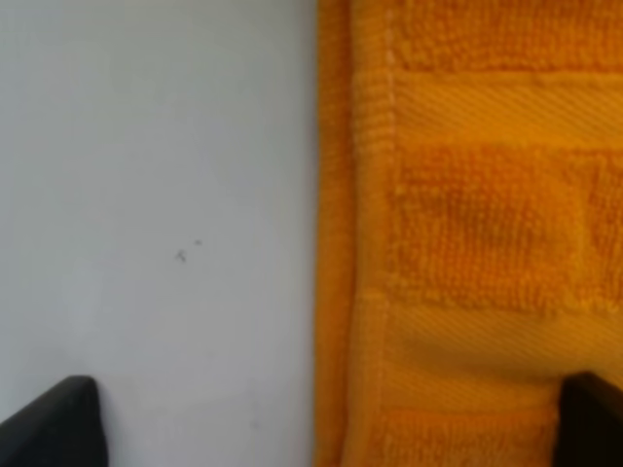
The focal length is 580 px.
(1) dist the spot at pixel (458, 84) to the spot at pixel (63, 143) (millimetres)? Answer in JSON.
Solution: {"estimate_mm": 70}
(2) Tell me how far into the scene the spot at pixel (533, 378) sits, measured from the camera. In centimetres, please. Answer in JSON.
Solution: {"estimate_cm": 12.1}
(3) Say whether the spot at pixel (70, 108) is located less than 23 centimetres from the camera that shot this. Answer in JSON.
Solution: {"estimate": true}
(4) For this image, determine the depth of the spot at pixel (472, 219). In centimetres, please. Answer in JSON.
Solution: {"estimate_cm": 10.2}
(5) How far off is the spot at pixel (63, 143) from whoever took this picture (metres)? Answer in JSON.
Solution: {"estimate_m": 0.107}
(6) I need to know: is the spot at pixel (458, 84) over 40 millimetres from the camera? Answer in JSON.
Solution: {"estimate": true}
